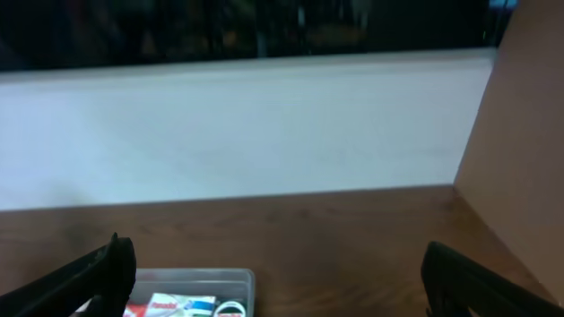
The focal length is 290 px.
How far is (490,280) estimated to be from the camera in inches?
2.71

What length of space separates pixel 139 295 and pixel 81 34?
0.58 metres

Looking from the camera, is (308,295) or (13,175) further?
(13,175)

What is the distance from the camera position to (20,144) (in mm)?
717

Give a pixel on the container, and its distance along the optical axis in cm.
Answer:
(248, 278), 54.4 cm

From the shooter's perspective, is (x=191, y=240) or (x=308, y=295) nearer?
(x=308, y=295)

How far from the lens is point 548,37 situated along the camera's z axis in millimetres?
551

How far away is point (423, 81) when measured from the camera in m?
0.69

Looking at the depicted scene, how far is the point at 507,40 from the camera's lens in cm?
63.9

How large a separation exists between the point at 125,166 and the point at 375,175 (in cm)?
69.0

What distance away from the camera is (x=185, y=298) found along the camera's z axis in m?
0.54

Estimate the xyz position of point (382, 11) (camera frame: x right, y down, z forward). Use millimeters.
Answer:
(222, -326, 638)

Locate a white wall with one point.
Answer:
(263, 131)

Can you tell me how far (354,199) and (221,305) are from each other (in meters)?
0.47

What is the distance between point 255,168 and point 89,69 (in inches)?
18.41

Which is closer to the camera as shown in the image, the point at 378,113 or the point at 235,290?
the point at 235,290

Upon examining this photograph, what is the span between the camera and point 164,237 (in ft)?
2.42

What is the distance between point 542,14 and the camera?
56.0cm

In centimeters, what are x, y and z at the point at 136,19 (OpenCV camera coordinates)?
(-31.9, -30.6, 62.7)
